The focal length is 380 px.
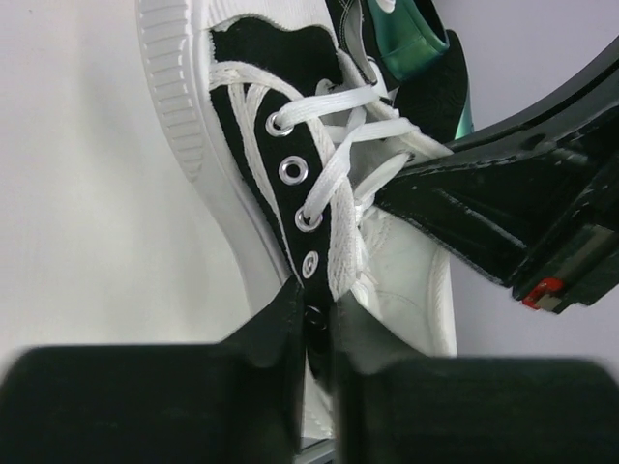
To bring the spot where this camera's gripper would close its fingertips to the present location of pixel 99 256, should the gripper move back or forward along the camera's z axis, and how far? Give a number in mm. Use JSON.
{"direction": "forward", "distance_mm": 105}

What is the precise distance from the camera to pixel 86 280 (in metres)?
0.25

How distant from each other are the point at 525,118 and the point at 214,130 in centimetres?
12.2

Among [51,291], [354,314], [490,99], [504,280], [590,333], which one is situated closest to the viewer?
[354,314]

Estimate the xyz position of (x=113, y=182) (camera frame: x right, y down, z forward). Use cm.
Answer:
(-14.3, -3.6, 26.7)

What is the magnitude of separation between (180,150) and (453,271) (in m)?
0.60

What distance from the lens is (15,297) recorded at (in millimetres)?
221

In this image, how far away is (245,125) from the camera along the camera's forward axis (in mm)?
127

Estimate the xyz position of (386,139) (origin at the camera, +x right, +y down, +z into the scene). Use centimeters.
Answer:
(3.0, -3.9, 15.9)

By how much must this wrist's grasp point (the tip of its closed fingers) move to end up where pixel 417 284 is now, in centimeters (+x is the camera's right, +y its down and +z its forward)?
(5.1, 0.7, 4.1)

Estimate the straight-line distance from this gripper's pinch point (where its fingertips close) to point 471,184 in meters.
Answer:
0.08

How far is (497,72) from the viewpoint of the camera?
639mm

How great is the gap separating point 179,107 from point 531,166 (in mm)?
128

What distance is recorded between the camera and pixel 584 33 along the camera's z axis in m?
0.55

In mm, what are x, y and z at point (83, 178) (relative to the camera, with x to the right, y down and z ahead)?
(-156, -37, 254)

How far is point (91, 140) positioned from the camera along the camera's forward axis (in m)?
0.26

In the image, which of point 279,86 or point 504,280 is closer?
point 279,86

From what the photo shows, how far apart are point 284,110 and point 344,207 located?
0.122 ft

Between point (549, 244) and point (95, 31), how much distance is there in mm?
318

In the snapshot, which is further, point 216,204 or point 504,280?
point 504,280

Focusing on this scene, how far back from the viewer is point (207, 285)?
0.31 m

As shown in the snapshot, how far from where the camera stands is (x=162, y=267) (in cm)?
28.4

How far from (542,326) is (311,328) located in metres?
0.57

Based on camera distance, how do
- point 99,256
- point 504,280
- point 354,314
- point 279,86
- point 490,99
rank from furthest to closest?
1. point 490,99
2. point 99,256
3. point 504,280
4. point 279,86
5. point 354,314

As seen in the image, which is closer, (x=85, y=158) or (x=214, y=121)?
(x=214, y=121)

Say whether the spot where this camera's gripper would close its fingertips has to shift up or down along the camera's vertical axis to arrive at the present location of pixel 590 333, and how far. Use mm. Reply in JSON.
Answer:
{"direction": "down", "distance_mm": 122}

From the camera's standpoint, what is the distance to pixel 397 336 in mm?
83
